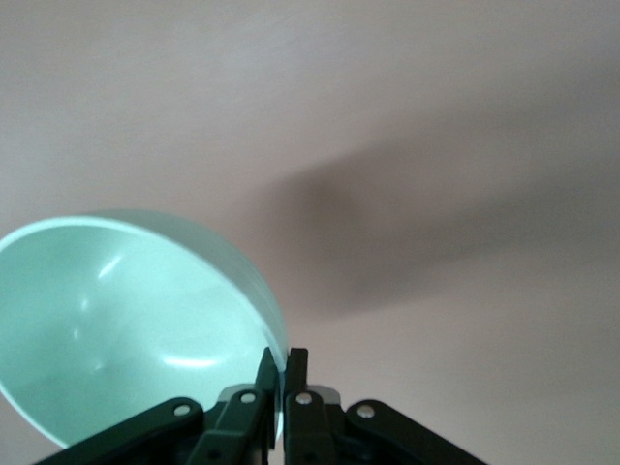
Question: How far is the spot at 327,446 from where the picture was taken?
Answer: 90 millimeters

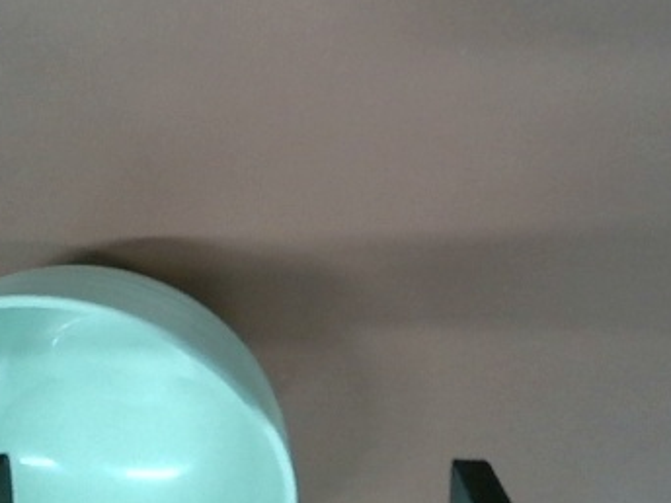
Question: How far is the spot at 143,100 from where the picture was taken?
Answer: 223 millimeters

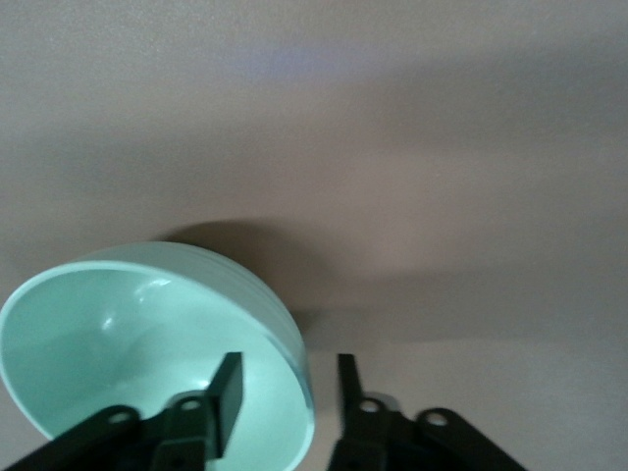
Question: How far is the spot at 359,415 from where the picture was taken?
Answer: 112 millimeters

